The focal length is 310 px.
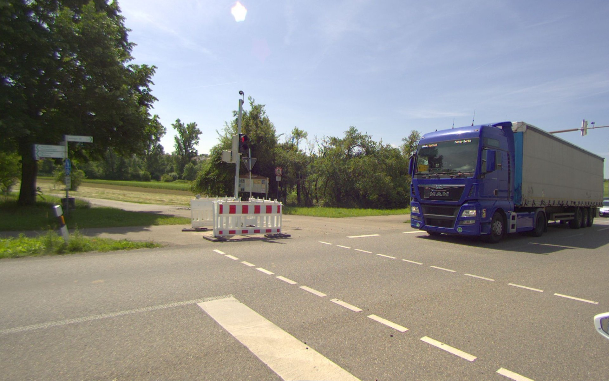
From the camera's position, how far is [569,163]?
15.0 m

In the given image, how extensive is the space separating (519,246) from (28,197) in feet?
69.4

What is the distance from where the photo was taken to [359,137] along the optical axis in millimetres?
27817

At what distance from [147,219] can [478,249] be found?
39.6 ft

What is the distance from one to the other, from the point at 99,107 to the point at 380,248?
42.1 ft

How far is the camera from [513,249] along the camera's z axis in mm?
8790

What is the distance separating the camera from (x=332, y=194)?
93.2 feet

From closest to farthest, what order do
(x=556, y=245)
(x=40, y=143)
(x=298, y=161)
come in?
(x=556, y=245) < (x=40, y=143) < (x=298, y=161)

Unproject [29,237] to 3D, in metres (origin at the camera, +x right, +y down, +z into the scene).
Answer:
(-6.71, 1.05, 7.56)

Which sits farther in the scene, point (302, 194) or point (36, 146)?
point (302, 194)

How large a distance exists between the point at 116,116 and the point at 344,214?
12.7m

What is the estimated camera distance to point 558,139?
45.6 feet

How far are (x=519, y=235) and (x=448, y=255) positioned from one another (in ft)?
20.4

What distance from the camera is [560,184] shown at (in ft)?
45.8

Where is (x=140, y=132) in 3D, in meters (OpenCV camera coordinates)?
(-8.51, -2.94, 15.92)

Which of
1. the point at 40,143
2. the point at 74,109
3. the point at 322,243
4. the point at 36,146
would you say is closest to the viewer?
the point at 322,243

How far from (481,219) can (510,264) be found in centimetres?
298

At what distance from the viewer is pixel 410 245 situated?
8943 mm

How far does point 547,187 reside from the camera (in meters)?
12.8

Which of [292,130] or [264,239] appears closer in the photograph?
[264,239]

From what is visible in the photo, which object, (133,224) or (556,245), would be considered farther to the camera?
(133,224)

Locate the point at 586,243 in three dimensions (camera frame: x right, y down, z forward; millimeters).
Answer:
(9247, 1595, 10334)

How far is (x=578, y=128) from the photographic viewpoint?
19030mm
